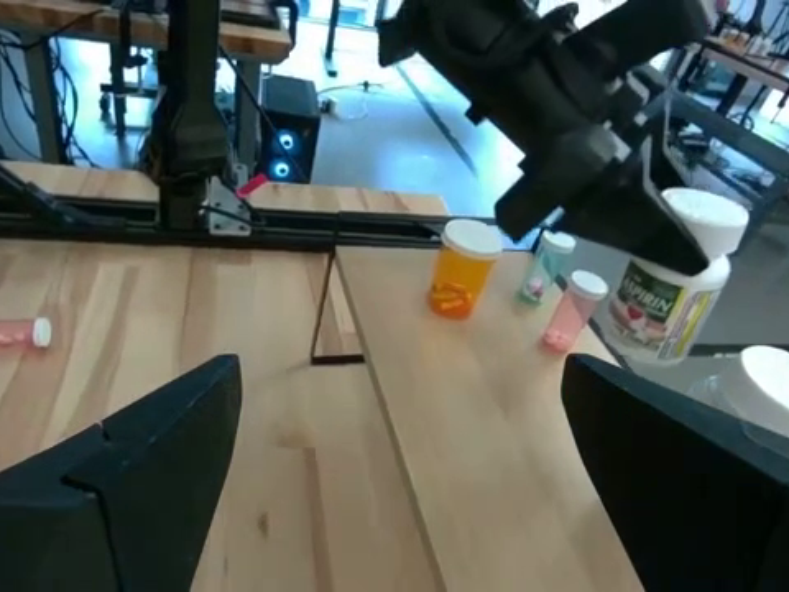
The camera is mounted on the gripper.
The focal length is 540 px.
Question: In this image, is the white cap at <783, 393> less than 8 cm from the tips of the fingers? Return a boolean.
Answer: false

